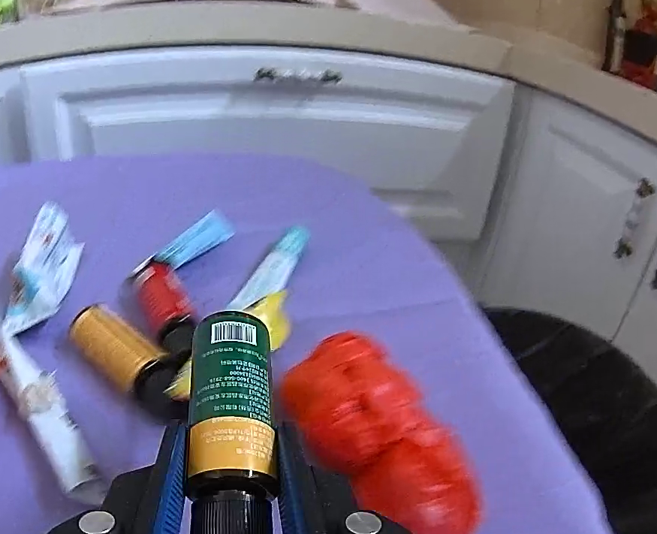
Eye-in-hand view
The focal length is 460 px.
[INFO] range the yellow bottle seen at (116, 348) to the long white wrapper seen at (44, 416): 1.7 inches
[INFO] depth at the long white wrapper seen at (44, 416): 6.0 inches
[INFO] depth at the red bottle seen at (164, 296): 8.8 inches
